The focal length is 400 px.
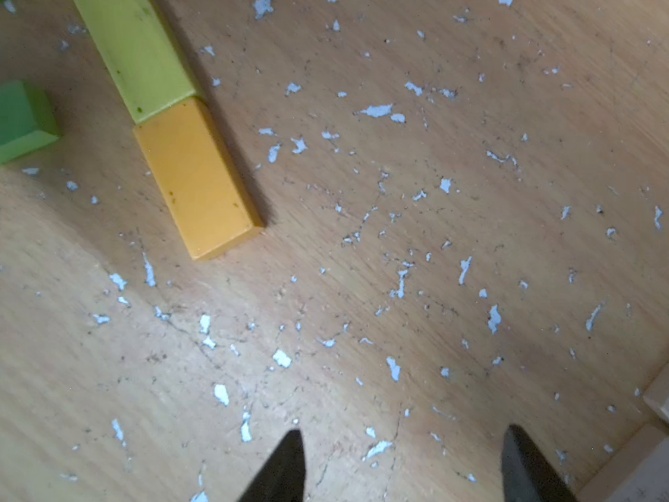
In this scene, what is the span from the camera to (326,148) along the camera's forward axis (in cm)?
18.6

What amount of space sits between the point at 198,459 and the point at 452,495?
110 mm

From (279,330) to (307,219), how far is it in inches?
1.87

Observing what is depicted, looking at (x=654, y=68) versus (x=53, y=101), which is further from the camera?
(x=53, y=101)

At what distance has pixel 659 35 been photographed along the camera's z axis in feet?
0.553

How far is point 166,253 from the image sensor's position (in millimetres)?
192

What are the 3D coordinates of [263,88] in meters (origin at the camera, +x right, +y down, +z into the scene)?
(-0.032, -0.072, 0.190)

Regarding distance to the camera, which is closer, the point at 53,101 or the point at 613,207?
the point at 613,207

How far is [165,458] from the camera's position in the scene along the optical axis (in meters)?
0.190

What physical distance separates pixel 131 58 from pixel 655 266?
25.0cm

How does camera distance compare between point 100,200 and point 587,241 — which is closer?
point 587,241

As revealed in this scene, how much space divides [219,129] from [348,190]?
0.215 feet

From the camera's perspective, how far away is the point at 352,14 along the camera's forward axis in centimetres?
18.6

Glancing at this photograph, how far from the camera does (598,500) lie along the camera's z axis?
6.17 inches

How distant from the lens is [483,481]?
17.3 centimetres

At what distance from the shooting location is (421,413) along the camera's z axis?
0.581 ft

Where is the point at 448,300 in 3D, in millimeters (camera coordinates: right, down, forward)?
(52, 20, 177)

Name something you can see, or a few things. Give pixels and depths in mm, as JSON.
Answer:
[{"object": "amber plank", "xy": [200, 176], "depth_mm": 176}]
